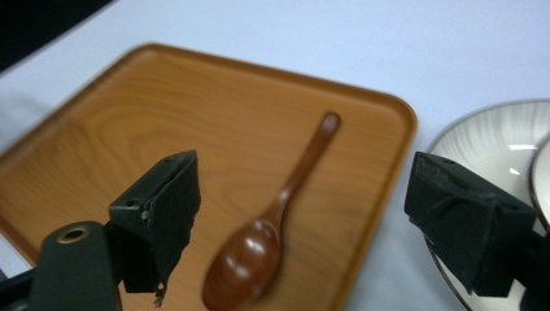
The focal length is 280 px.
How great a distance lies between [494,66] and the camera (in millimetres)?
265

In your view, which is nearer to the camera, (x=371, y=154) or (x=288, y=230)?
(x=288, y=230)

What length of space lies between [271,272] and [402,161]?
12.6 centimetres

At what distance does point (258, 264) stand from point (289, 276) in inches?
0.90

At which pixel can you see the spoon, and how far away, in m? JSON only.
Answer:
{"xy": [295, 175], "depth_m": 0.231}

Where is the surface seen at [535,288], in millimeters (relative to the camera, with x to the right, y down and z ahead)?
(56, 29, 60)

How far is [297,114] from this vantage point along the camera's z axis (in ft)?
0.894

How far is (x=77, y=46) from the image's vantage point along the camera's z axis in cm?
45.9

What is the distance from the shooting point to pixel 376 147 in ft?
0.768

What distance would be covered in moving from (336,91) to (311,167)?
0.090 m

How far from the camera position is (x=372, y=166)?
8.81 inches

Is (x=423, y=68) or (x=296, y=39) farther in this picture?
(x=296, y=39)

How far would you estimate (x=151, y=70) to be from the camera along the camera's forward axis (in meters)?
0.369

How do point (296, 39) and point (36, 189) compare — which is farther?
point (296, 39)

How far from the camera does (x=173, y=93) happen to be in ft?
1.081

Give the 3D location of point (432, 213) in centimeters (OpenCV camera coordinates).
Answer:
(4.6, 1.7, 8.1)

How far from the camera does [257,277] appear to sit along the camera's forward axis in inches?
7.05

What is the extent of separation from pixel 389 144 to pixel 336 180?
0.056m
